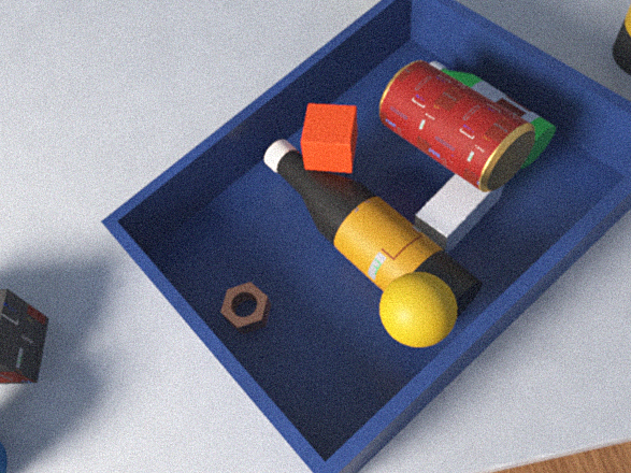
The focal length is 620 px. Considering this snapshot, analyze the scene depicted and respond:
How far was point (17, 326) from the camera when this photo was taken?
1.758ft

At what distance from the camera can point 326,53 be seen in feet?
2.006

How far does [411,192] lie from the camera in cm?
61.1

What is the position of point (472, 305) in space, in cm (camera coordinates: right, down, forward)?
(13.6, 6.0, 55.2)

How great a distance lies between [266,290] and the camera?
579 millimetres

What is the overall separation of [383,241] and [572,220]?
0.184 metres

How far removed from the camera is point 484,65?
638mm

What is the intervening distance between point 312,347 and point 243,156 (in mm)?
206

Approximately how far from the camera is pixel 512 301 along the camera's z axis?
476 mm

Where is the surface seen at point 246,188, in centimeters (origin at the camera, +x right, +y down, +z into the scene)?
(-7.1, -4.9, 63.4)

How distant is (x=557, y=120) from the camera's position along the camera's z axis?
61.3 centimetres

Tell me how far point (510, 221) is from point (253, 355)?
265 mm

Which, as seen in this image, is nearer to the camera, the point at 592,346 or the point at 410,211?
the point at 592,346

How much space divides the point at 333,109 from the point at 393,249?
140 millimetres

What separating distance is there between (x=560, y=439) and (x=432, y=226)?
0.639 ft

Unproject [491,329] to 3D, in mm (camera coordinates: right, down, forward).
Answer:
(133, 71, 482)

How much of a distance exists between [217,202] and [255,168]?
5.4 cm

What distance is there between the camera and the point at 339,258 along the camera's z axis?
0.587 meters

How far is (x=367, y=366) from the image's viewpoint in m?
0.537
